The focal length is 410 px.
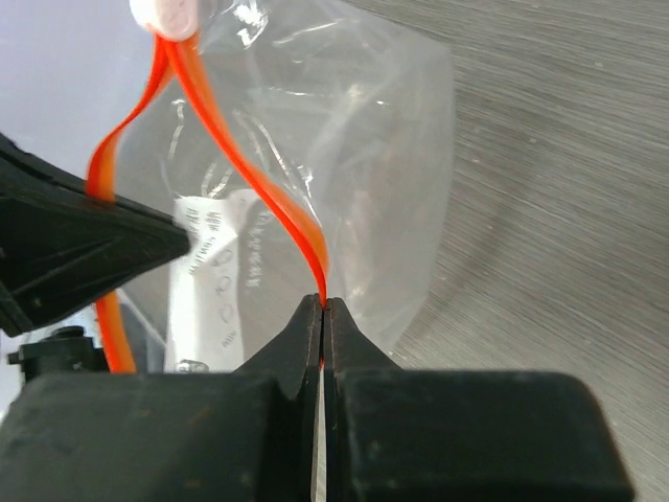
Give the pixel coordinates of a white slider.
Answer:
(168, 13)

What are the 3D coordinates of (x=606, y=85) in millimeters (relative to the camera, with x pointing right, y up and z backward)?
(191, 117, -279)

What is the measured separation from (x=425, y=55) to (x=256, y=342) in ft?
1.043

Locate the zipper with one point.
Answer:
[277, 210]

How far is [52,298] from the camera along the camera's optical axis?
0.595 ft

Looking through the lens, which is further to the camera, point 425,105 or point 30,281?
point 425,105

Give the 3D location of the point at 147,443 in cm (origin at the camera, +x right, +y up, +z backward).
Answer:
(-1.4, -1.4, -3.1)

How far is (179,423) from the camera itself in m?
0.032

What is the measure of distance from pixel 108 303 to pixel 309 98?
29.2 cm

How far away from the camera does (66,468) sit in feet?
0.099

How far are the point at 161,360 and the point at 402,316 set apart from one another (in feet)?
1.062

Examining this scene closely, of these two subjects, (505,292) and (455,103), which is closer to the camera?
(505,292)

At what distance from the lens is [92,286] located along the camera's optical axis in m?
0.192

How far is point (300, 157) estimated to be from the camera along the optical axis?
1.353 feet

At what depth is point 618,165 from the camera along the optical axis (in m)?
0.272

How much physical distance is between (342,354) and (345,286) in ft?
0.942

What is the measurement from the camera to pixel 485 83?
0.323 m

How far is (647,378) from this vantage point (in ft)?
0.834

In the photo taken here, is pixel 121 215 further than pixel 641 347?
No
